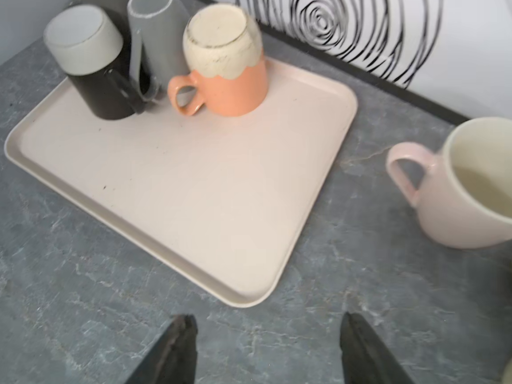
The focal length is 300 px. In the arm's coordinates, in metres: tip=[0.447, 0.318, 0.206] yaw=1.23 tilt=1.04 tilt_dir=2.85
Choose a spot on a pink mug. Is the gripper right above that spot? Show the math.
Pink mug: at (491, 179)
Where the gripper would land: (283, 348)
Offset right in the image: about 0.183 m
Offset up in the image: about 0.112 m
Image right, in the arm's axes = (cos(yaw), sin(yaw)) = (cos(1.23), sin(1.23)) = (0.334, 0.942)
Image up, in the arm's axes = (-sin(yaw), cos(yaw)) = (-0.942, 0.334)
Move = offset right * image right + offset up * image up = 0.183 * (0.334, 0.942) + 0.112 * (-0.942, 0.334) = (-0.044, 0.210) m
Goal = tip + move = (0.447, 0.318) + (-0.044, 0.210) = (0.403, 0.528) m
Distance to move = sqrt((-0.044)^2 + 0.210^2) = 0.215 m
Lined up (within 0.02 m)? 0.215 >= 0.02, so no
